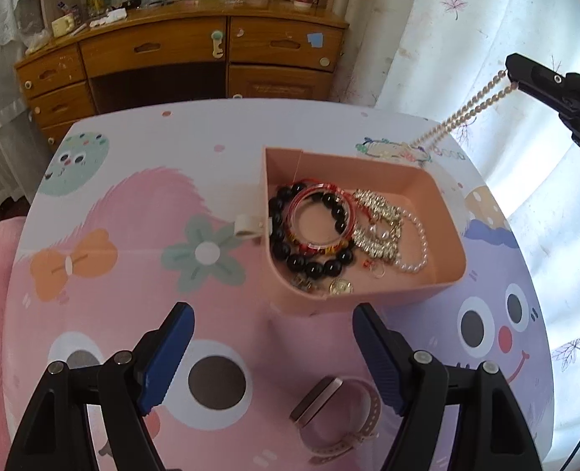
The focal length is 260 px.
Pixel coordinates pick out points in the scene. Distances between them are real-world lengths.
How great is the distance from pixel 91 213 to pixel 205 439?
23.3 centimetres

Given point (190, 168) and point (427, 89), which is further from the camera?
point (427, 89)

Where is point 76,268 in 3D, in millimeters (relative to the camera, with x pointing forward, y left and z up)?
(175, 195, -31)

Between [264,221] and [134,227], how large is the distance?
129 mm

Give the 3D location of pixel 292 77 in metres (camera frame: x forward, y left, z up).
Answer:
(0.714, -0.016, 0.506)

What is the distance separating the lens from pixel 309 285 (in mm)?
201

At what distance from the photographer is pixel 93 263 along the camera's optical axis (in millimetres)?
181

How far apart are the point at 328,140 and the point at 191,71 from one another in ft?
2.080

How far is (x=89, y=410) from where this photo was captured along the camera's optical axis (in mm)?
118

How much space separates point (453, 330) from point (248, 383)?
0.645 feet

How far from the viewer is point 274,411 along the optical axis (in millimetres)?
153

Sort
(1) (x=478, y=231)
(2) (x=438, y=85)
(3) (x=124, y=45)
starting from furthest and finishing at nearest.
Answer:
(3) (x=124, y=45)
(2) (x=438, y=85)
(1) (x=478, y=231)

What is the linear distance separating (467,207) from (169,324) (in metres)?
0.373

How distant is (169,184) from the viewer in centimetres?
23.8

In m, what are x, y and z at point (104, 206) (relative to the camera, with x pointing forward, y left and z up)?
(0.212, 0.188, 0.029)

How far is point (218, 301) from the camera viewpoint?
0.620 feet

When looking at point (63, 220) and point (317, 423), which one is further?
point (63, 220)

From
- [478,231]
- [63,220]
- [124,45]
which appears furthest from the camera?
[124,45]

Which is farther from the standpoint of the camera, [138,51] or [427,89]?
[138,51]

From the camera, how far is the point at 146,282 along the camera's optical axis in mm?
185

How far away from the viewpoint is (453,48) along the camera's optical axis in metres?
0.321

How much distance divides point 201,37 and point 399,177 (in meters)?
0.696

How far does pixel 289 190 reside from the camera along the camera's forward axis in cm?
23.6
